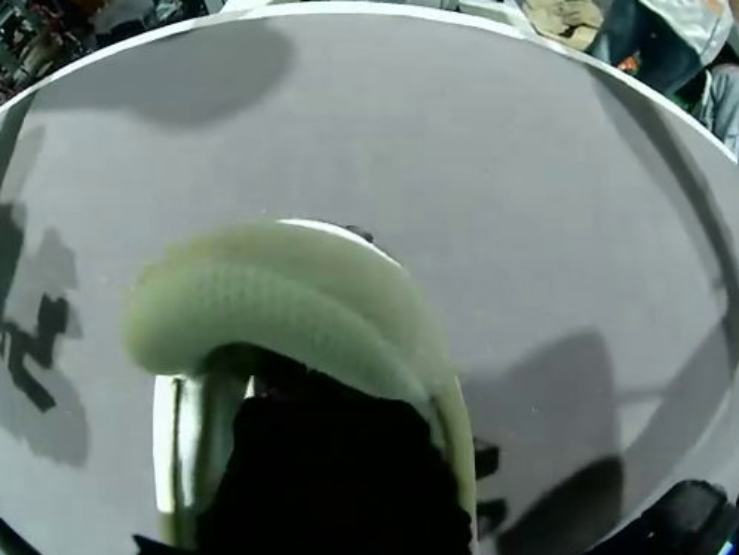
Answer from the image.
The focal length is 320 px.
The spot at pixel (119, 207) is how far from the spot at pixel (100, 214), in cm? Approximately 2cm.
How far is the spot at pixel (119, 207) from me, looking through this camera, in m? Approximately 0.15m.
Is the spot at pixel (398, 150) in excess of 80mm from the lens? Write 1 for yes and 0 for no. 1
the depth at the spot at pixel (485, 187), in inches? Approximately 7in.
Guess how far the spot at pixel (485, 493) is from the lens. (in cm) Approximately 13cm.
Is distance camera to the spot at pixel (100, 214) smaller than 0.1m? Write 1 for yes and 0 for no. 0
